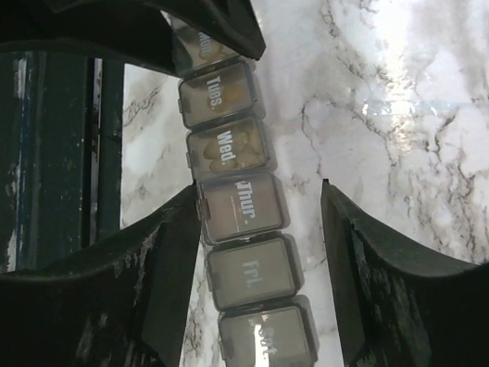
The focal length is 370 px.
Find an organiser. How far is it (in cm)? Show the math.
Location: (270, 338)
Edges: (221, 344), (310, 334)
Apparent size = sqrt((310 - 221)^2 + (344 - 334)^2) = 90 px
Actual size ≈ 3.7 cm
Distance = focal length * actual size / apparent size = 370 * 3.7 / 90 = 15.2 cm
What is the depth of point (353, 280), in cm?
8.8
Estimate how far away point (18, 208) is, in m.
0.305
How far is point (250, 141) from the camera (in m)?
0.166
